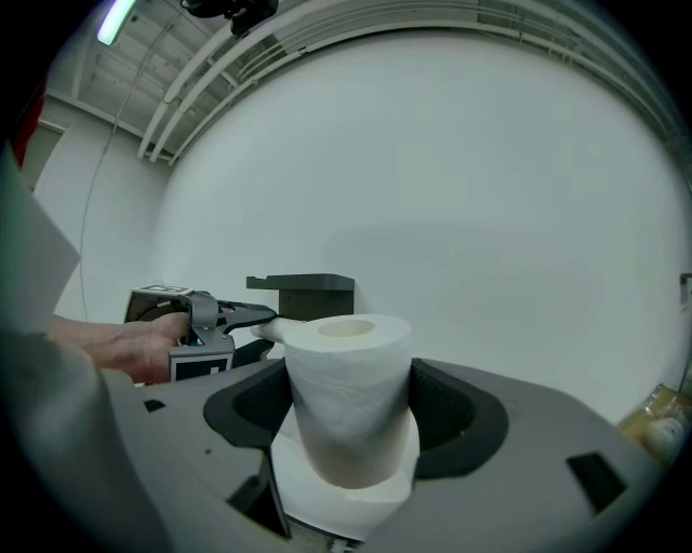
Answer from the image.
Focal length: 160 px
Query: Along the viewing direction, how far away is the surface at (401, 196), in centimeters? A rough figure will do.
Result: approx. 27 centimeters
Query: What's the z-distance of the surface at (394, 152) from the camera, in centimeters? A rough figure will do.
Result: approx. 28 centimeters
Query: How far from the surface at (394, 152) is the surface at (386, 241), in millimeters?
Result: approx. 193 millimeters
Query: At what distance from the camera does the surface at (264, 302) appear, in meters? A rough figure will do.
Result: approx. 0.36 meters
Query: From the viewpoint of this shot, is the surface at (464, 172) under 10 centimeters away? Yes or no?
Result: no
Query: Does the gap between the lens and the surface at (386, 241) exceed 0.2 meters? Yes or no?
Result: yes
